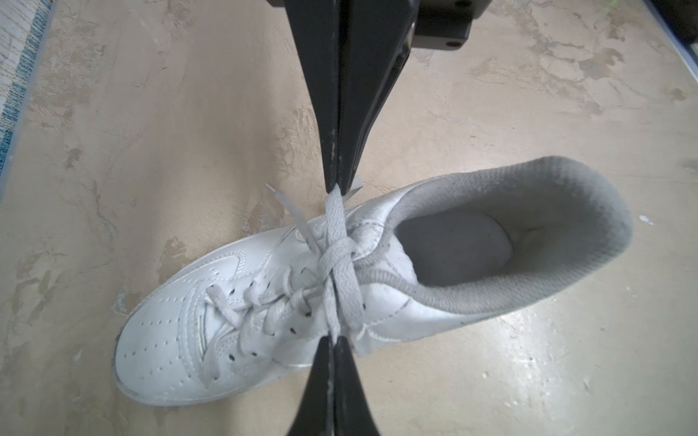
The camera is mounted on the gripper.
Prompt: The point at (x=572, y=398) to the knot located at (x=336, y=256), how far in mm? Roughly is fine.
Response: 212

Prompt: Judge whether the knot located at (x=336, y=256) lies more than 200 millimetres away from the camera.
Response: no

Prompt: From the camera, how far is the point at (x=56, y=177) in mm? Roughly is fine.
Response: 252

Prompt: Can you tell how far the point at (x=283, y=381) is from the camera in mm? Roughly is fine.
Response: 186

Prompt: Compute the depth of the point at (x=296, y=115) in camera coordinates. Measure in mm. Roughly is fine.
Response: 255

